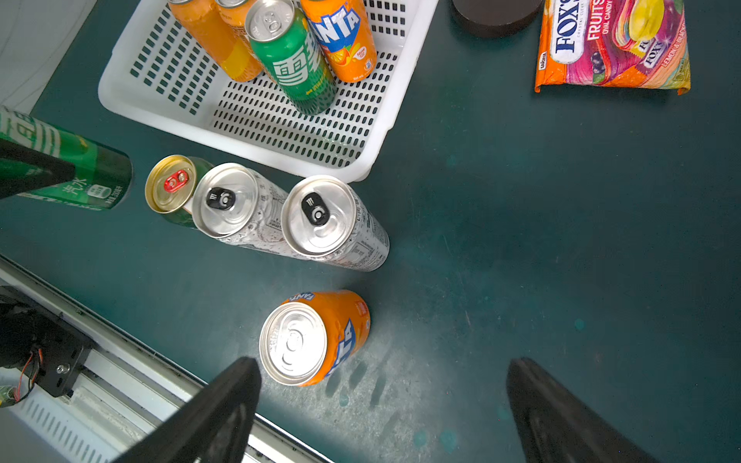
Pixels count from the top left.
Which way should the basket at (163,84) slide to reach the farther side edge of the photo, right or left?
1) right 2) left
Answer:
1)
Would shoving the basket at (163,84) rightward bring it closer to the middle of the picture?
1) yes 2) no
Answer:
1)
